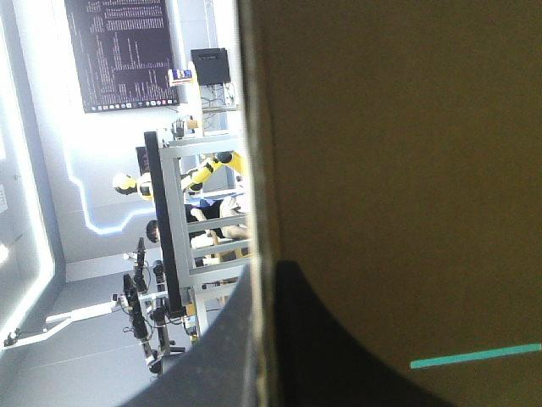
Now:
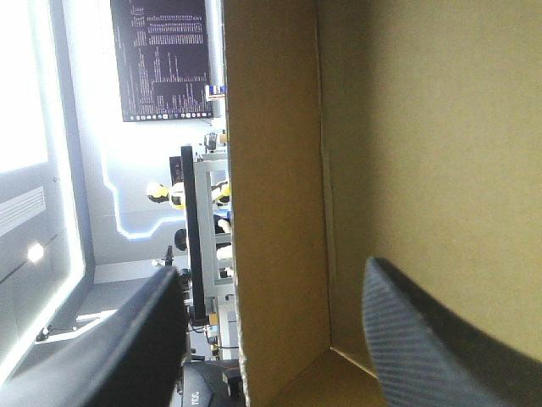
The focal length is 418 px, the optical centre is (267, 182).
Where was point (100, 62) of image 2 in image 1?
[55, 51]
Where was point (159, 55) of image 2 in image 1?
[118, 41]
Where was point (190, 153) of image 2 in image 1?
[154, 138]
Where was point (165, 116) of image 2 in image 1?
[129, 105]
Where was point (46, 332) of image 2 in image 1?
[13, 336]
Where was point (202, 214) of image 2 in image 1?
[172, 203]
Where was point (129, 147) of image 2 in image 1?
[92, 140]
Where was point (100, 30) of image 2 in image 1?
[53, 17]
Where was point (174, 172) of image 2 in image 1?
[142, 163]
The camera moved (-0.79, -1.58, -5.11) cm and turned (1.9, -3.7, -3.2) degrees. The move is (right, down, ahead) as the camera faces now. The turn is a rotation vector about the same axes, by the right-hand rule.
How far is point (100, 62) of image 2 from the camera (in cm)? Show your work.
In image 1: (55, 51)
Lens distortion: small
Without the rotation = (55, 51) rotated by (-1.9, 3.7, 3.2) degrees = (97, 59)
Disparity in x = 97 - 100 = -3 px, too small to triangulate
Depth by eye ≈ 460.5 cm
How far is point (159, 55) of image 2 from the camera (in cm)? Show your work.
In image 1: (118, 41)
Lens distortion: small
Without the rotation = (118, 41) rotated by (-1.9, 3.7, 3.2) degrees = (157, 52)
Disparity in y = 52 - 55 = -3 px, too small to triangulate
Depth by eye ≈ 472.8 cm
